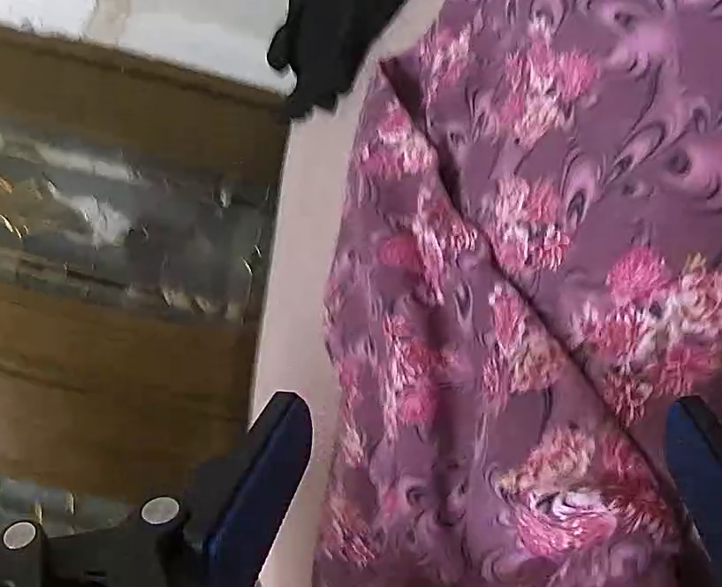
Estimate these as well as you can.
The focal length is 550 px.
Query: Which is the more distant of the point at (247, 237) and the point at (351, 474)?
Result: The point at (247, 237).
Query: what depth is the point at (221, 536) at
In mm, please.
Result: Roughly 76 mm.
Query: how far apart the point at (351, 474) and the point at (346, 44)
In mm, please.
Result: Roughly 412 mm.
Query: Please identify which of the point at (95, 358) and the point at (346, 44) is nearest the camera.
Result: The point at (346, 44).
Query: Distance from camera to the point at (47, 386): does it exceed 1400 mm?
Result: No.
